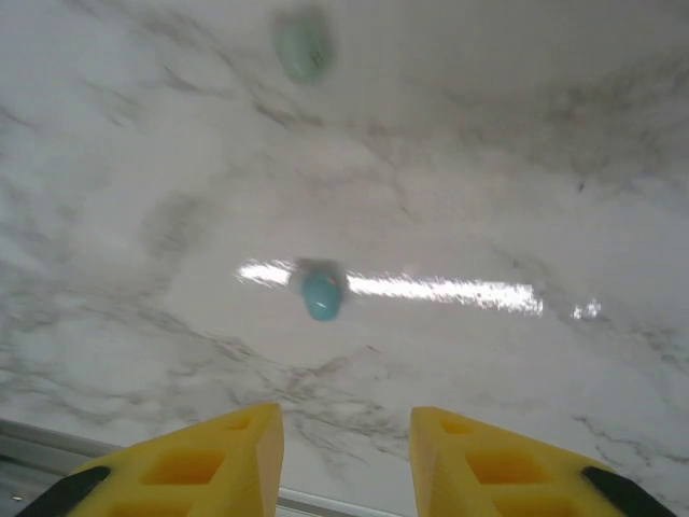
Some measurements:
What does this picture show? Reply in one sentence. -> Two small, rounded blue-green objects sit on a glossy white surface with grey marbling, with a pair of yellow gripper fingers at the bottom edge.
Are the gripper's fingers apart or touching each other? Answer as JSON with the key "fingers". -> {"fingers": "apart"}
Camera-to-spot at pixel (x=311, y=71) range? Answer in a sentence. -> The photo places the spot at pixel (x=311, y=71) at a depth of 149mm.
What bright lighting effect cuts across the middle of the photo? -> A streak of glare
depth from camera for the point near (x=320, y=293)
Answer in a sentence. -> The point near (x=320, y=293) sits 186mm from the camera.
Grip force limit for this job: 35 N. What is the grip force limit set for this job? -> 35 N
